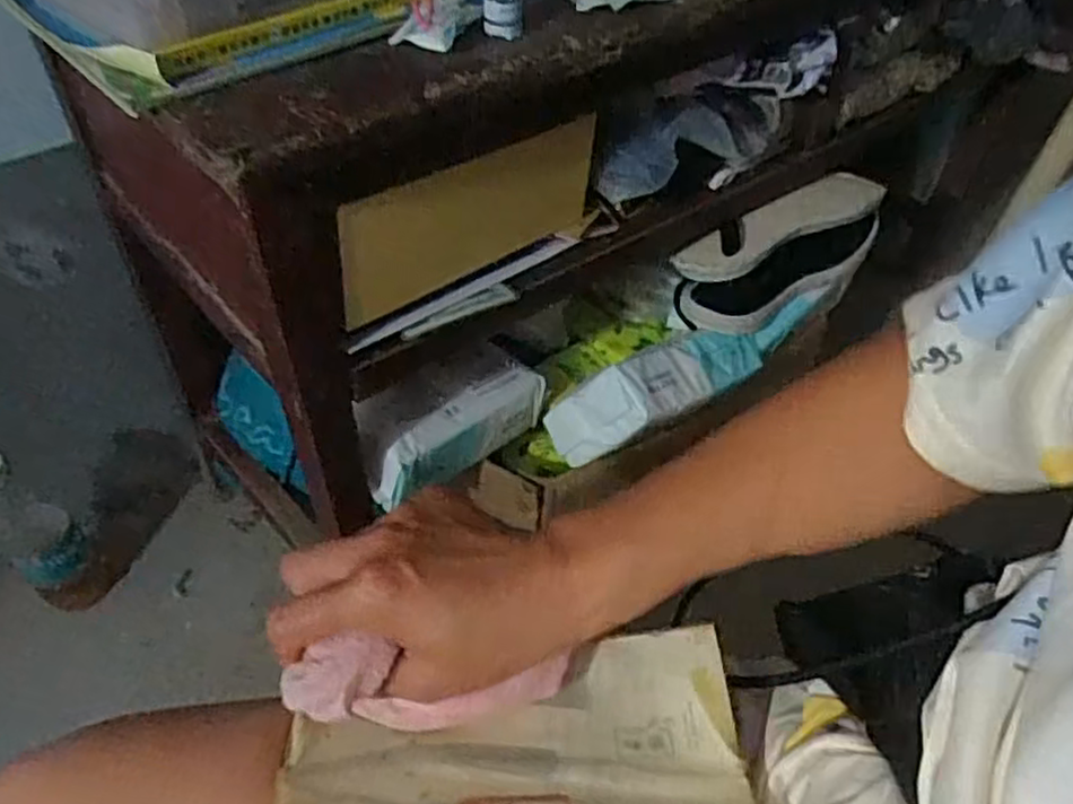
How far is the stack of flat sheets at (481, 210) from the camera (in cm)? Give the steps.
Edges: (341, 270), (589, 177)
True size parallel to the image plane ≈ 17.2 cm
Size in pixels = √((589 - 341)² + (270 - 177)²) = 265 px
Focal length ≈ 790 px
Distance = focal length × true size / size in pixels = 790 × 17.2 / 265 = 51.3 cm
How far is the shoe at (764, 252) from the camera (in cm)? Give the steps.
Edges: (672, 301), (884, 196)
True size parallel to the image plane ≈ 22.0 cm
Size in pixels = √((884 - 672)² + (301 - 196)²) = 237 px
Distance = focal length × true size / size in pixels = 790 × 22.0 / 237 = 73.3 cm
